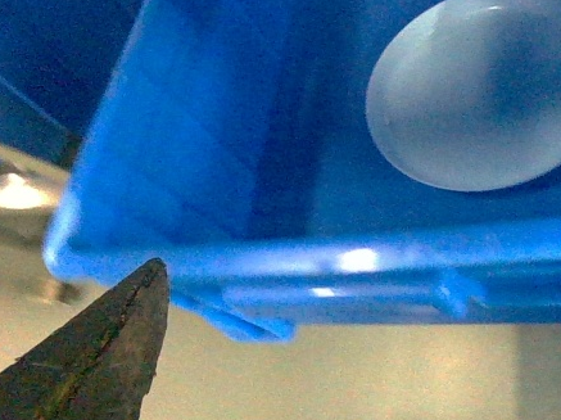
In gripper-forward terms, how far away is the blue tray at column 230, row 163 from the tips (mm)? 301 mm
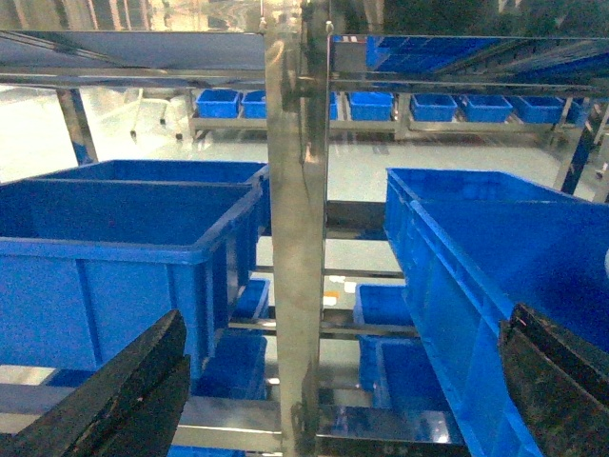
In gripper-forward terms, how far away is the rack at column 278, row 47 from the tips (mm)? 167 mm
